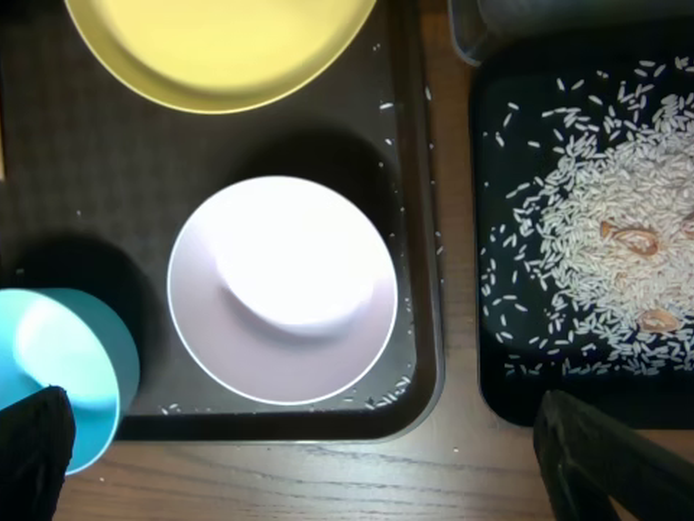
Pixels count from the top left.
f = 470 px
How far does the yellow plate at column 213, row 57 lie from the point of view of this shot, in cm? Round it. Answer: 27
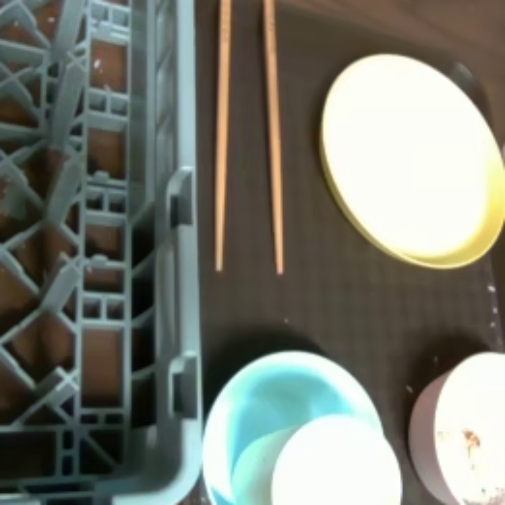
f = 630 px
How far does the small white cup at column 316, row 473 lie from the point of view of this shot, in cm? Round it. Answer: 32
